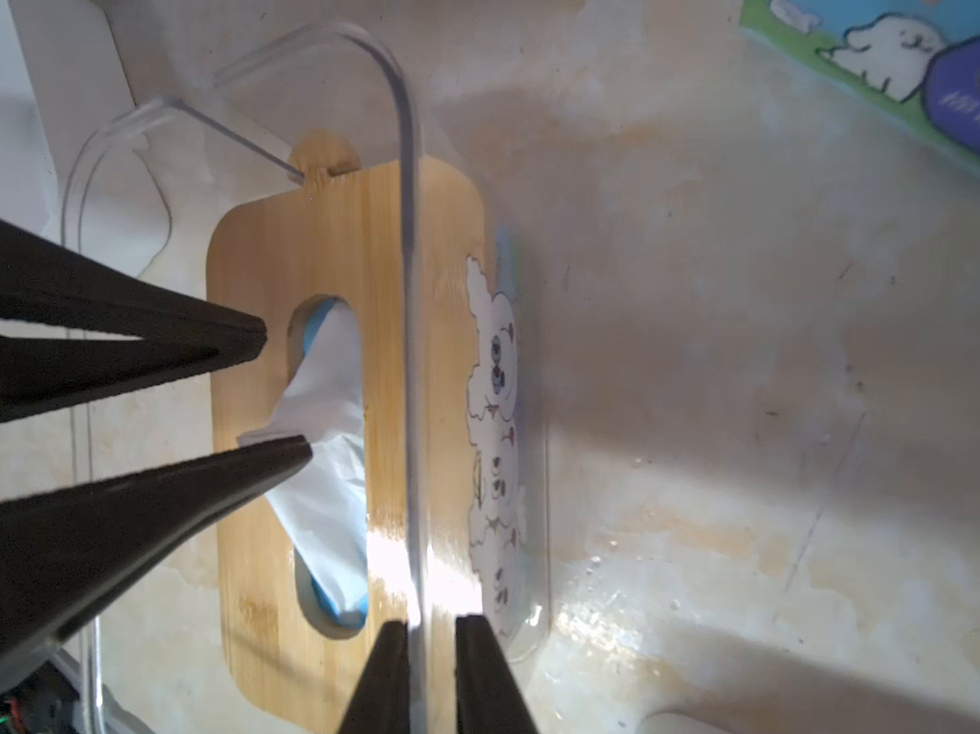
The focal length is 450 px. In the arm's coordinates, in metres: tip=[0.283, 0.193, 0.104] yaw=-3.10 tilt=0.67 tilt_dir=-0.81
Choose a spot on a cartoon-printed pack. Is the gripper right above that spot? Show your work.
Cartoon-printed pack: at (960, 65)
Spot straight below the gripper: (433, 652)
Error right in the picture: about 0.100 m
Error up in the picture: about 0.119 m
Picture right, in the arm's axes = (cos(yaw), sin(yaw)) = (cos(-3.10), sin(-3.10)) = (-0.999, -0.042)
Picture up, in the arm's axes = (-sin(yaw), cos(yaw)) = (0.042, -0.999)
Move = error right * picture right + error up * picture up = 0.100 * (-0.999, -0.042) + 0.119 * (0.042, -0.999) = (-0.095, -0.123) m
Goal = tip + move = (0.283, 0.193) + (-0.095, -0.123) = (0.188, 0.070) m
Distance to move = sqrt((-0.095)^2 + (-0.123)^2) = 0.155 m
Lined up (within 0.02 m)? 0.155 >= 0.02, so no
